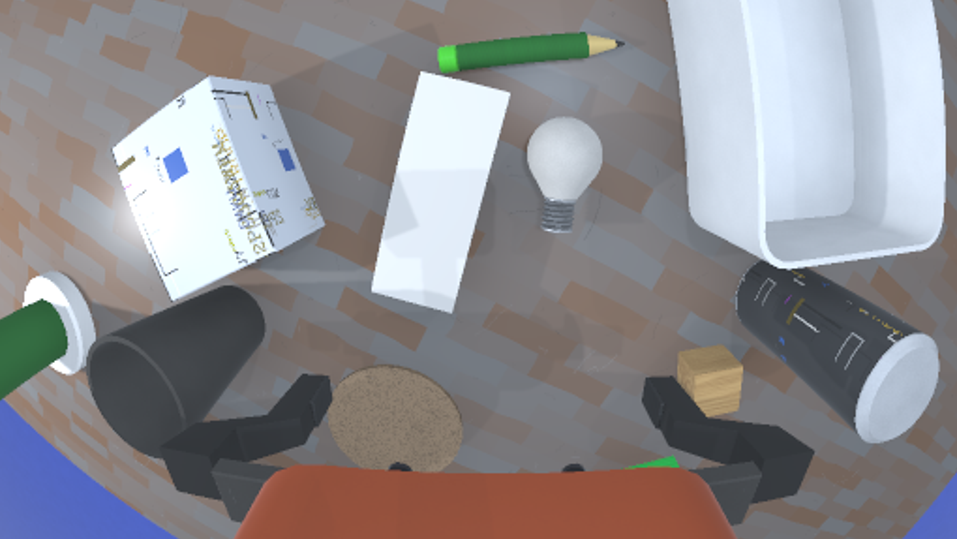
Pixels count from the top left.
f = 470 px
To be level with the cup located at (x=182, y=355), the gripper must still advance 4.5 centimetres.
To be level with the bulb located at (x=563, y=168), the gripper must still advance 9.5 centimetres.
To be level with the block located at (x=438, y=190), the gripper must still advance 10.6 centimetres.
